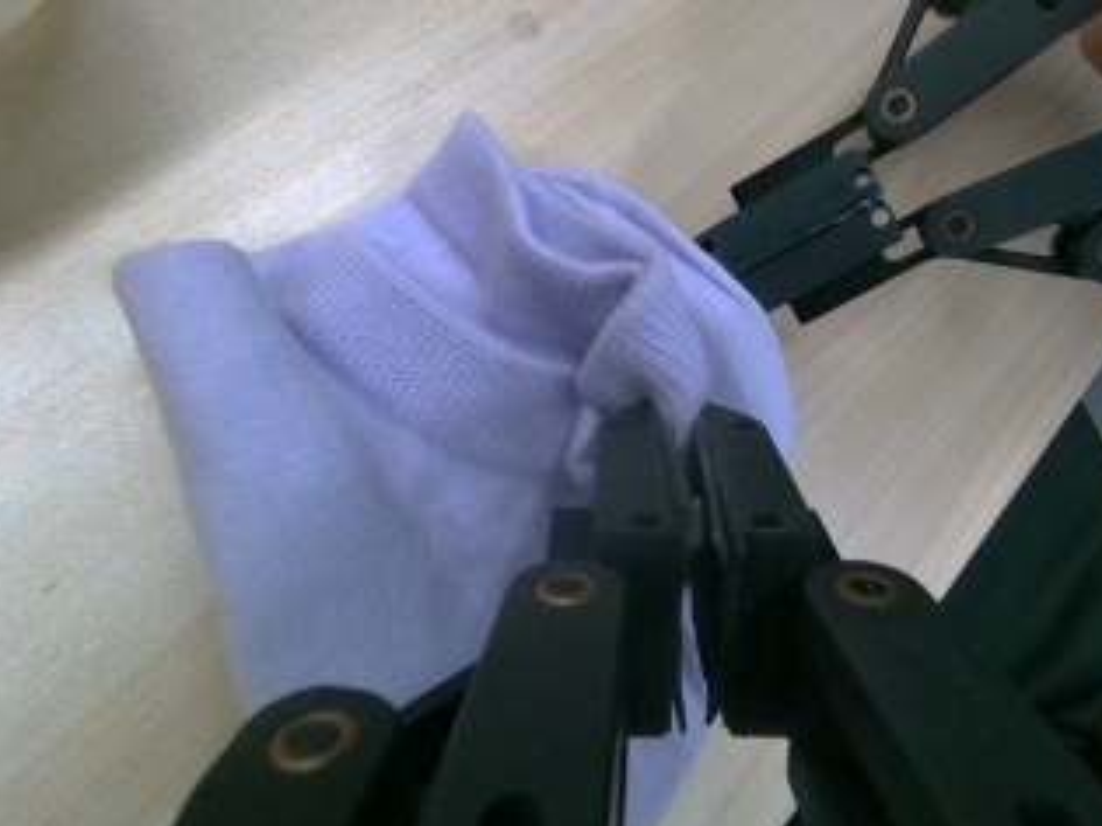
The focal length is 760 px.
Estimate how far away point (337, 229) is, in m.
0.125
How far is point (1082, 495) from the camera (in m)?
0.276
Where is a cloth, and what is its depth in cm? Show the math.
Position in the image: (393, 358)
Endpoints: (194, 509), (736, 283)
Span in the image = √((736 − 194)² + (509 − 283)²) = 587 px
Actual span ≈ 8.7 cm
Depth = focal length × actual span ÷ span in the image = 760 × 8.7 ÷ 587 = 11.3 cm
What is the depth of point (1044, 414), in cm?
19.3
